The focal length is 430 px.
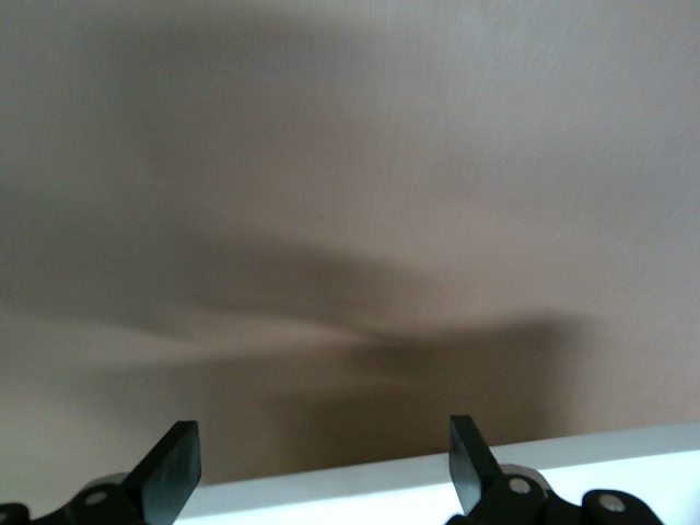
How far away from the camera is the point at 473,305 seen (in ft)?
0.707

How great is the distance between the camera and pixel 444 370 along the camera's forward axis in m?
0.238

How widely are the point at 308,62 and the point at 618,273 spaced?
0.574 feet

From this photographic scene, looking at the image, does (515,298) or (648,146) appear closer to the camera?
(648,146)

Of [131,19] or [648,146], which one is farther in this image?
[648,146]

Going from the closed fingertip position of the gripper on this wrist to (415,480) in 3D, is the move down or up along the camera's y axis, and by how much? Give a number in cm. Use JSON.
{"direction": "down", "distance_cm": 2.3}

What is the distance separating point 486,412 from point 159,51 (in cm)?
24.8

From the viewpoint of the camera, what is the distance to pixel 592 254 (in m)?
0.202

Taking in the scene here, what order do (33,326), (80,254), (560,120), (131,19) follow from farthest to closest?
(33,326) → (80,254) → (560,120) → (131,19)

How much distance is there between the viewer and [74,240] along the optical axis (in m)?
0.191

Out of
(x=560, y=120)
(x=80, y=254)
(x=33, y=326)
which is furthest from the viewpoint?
(x=33, y=326)

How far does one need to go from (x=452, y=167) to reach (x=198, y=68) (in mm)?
107

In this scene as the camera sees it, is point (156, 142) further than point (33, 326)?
No

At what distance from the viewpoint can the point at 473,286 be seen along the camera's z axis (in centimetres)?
20.9

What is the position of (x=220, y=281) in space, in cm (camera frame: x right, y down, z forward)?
(-6.4, 0.7, 20.4)

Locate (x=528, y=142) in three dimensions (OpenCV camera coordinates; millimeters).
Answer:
(72, -51, 174)

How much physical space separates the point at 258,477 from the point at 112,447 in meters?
0.094

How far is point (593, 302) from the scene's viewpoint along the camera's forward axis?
0.216m

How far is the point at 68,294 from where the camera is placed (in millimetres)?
205

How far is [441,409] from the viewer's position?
254 mm

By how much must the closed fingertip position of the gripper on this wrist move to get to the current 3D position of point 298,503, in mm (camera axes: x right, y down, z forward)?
(-11, 31, 1)

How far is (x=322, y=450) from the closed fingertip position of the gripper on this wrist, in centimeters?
12.0

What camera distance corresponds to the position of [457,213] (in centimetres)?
19.0

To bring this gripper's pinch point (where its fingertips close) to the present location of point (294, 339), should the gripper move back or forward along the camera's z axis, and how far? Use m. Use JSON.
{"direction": "forward", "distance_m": 0.059}

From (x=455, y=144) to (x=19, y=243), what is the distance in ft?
0.652

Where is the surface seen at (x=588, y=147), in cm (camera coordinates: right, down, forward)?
(9.8, -5.0, 17.6)

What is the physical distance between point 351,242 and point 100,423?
19.4 cm
